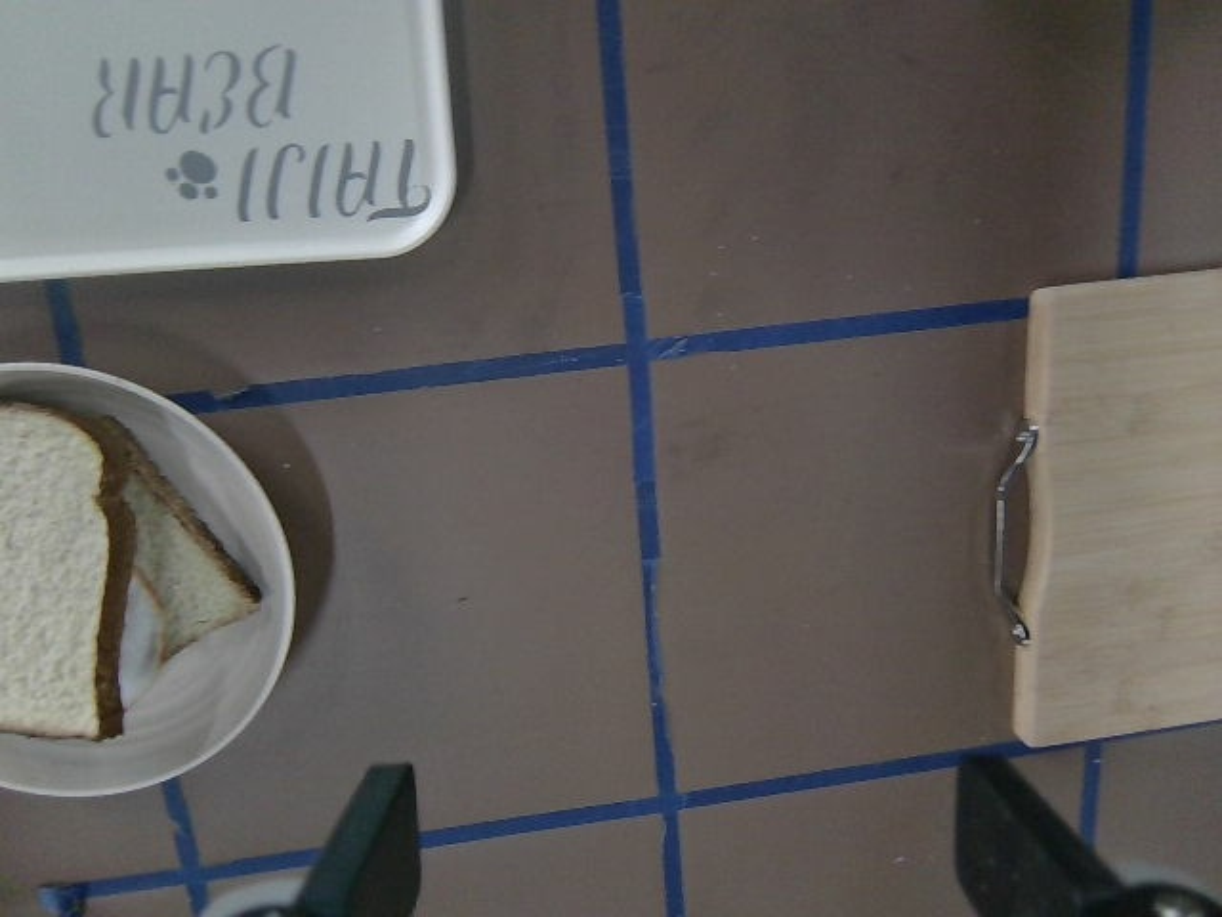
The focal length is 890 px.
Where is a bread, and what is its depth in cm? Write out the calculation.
Position in the image: (65, 516)
Edges: (67, 415), (67, 736)
Size in the image = 736 - 415 = 321 px
True size: about 13.2 cm
Distance from the camera = focal length * true size / size in the image = 890 * 13.2 / 321 = 36.6 cm
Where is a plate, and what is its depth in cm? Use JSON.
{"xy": [214, 686], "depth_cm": 41.5}
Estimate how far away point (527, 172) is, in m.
0.382
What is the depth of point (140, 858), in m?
0.444
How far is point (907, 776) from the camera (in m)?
0.476
